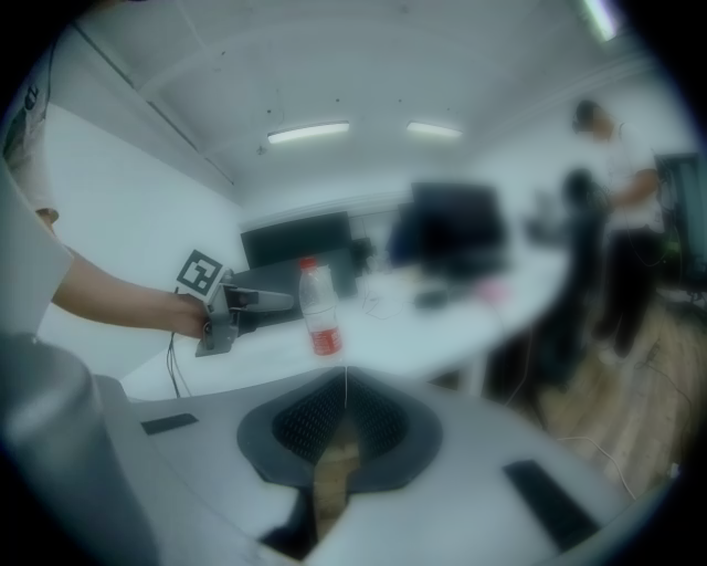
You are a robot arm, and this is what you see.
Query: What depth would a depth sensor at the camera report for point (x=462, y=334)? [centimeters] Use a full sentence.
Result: From where the picture was taken, point (x=462, y=334) is about 33cm away.
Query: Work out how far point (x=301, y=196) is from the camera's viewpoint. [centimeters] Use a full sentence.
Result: Point (x=301, y=196) appears at a camera distance of 303cm.
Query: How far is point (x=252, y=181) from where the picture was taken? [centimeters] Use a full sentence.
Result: From the lens, point (x=252, y=181) is about 285cm away.
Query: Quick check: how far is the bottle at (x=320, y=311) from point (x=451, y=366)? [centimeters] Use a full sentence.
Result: The vector from the bottle at (x=320, y=311) to point (x=451, y=366) has a length of 28cm.
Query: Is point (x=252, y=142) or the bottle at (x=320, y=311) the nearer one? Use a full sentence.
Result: Checking point (x=252, y=142) against the bottle at (x=320, y=311), the one with less depth is the bottle at (x=320, y=311).
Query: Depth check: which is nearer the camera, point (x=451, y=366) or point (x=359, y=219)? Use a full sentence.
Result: Of the two, point (x=451, y=366) and point (x=359, y=219), the one nearest the camera is point (x=451, y=366).
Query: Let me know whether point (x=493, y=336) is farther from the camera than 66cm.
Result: Nope
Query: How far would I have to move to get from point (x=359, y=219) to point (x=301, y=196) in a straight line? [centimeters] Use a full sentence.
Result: The estimated distance from point (x=301, y=196) to point (x=359, y=219) is 138cm.
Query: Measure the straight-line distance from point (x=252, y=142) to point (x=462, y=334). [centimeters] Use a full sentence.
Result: The actual distance between point (x=252, y=142) and point (x=462, y=334) is close to 362cm.
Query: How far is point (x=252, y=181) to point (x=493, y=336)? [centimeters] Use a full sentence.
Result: A straight line from point (x=252, y=181) to point (x=493, y=336) would be 413cm long.
